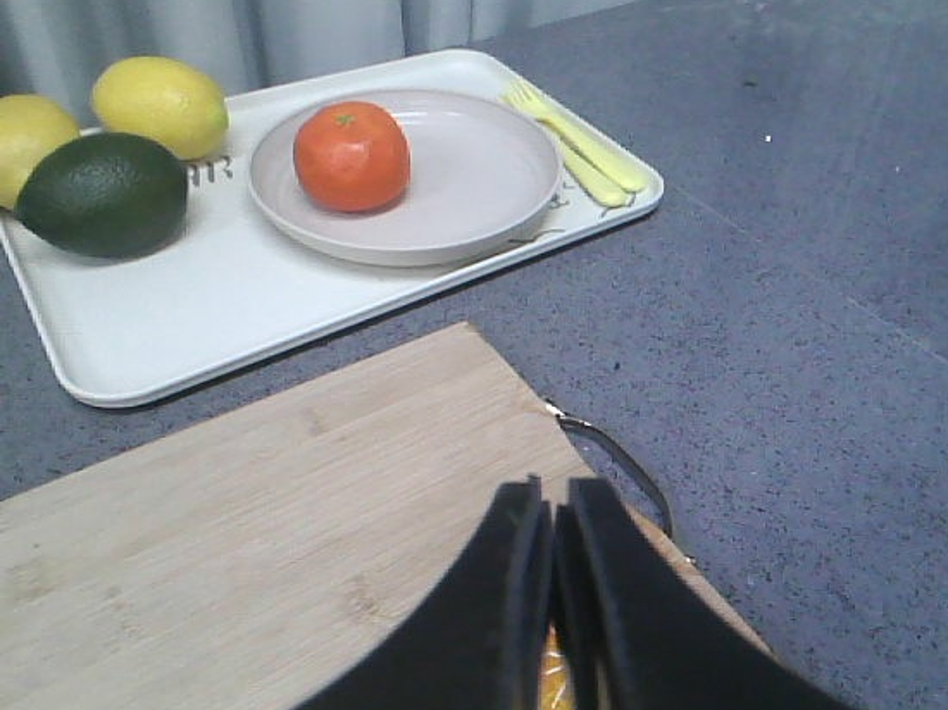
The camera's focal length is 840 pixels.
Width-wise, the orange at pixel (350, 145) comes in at 6.8 cm.
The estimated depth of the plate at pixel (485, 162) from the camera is 60.0 cm.
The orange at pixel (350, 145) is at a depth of 50.0 cm.
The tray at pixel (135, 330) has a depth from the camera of 44.9 cm.
